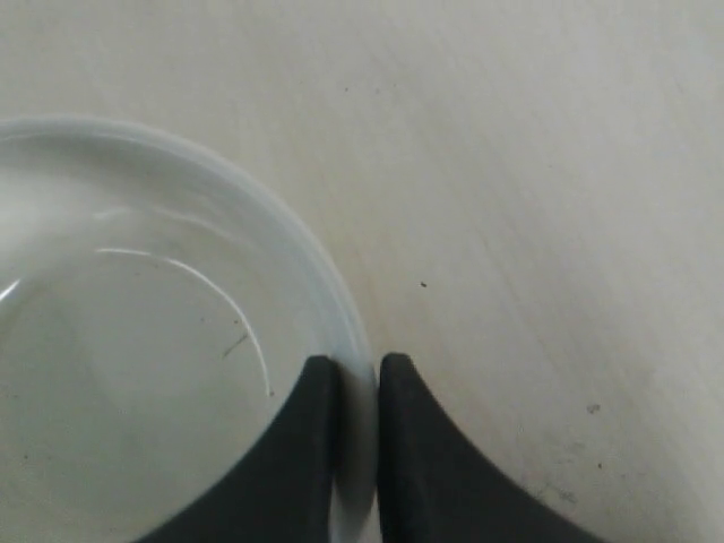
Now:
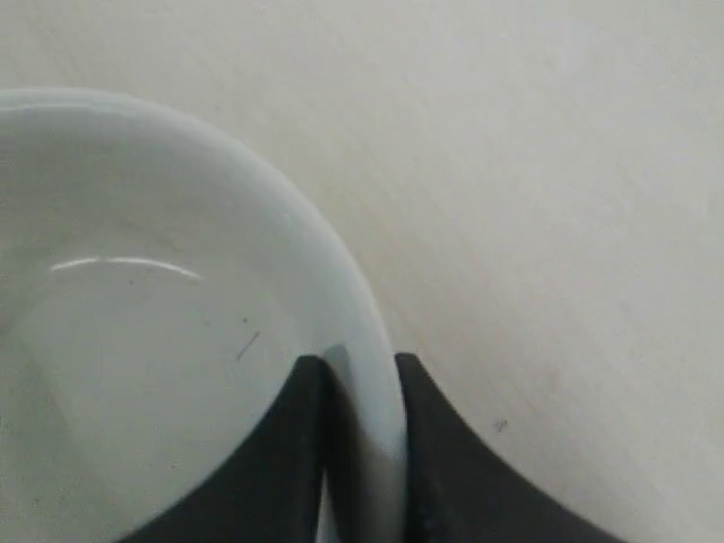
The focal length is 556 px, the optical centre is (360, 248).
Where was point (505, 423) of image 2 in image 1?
[597, 408]
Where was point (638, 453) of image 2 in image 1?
[714, 454]
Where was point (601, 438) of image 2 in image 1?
[682, 435]
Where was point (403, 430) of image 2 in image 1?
on the gripper
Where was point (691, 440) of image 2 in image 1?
out of view
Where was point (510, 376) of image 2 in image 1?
[608, 367]
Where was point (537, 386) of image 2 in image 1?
[632, 380]
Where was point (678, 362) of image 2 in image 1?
out of view
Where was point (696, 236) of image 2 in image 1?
out of view
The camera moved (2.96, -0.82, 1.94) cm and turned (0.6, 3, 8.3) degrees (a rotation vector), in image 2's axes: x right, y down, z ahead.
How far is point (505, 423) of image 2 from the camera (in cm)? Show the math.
In image 1: (597, 408)
Lens distortion: small
Without the rotation = (597, 408) rotated by (-0.6, -3, -8.3) degrees = (584, 378)
Disparity in x = 584 - 505 = 79 px
Pixels from centre = 584 - 360 = 224 px
Depth = (focal length * move right - pixels from centre * move ahead) / disparity = (556 * 2.96 - 224 * 1.94) / 79 = (1645.76 - 434.56) / 79 = 1211.2 / 79 = 15.3 cm
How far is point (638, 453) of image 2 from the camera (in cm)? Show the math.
In image 1: (714, 454)
Lens distortion: small
Without the rotation = (714, 454) rotated by (-0.6, -3, -8.3) degrees = (701, 404)
Disparity in x = 701 - 638 = 63 px
Pixels from centre = 701 - 360 = 341 px
Depth = (focal length * move right - pixels from centre * move ahead) / disparity = (556 * 2.96 - 341 * 1.94) / 63 = (1645.76 - 661.54) / 63 = 984.22 / 63 = 15.6 cm
